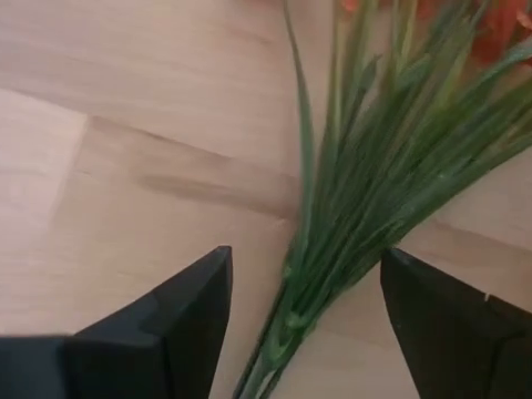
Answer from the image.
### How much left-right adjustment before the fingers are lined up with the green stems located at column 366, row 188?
right: 1.9 cm

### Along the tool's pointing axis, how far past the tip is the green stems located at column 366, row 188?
1.6 cm

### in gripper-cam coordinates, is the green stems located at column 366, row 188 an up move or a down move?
up

